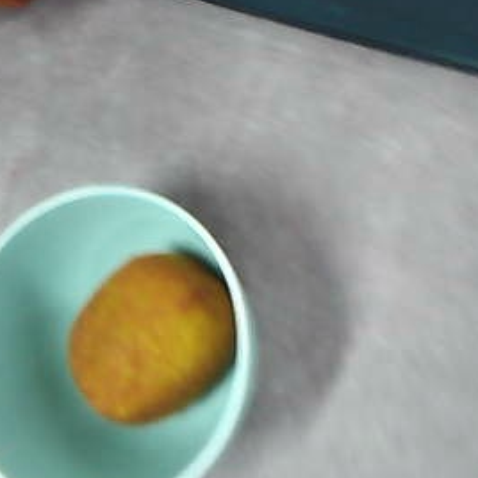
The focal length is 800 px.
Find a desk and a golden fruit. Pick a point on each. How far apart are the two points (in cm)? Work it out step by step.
Desk: pixel (421, 398), depth ≈ 29.8 cm
Golden fruit: pixel (150, 337), depth ≈ 29.1 cm
Difference in the image plane ≈ 10.3 cm
Depth difference = 29.8 − 29.1 = 0.7 cm
Total distance = √(difference in the image plane² + depth difference²) = √(10.3² + 0.7²) = 10.3 cm
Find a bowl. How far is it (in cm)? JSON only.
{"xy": [0, 398], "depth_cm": 31.7}
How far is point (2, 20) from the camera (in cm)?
40.0
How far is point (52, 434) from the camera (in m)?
0.322
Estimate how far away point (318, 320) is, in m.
0.318
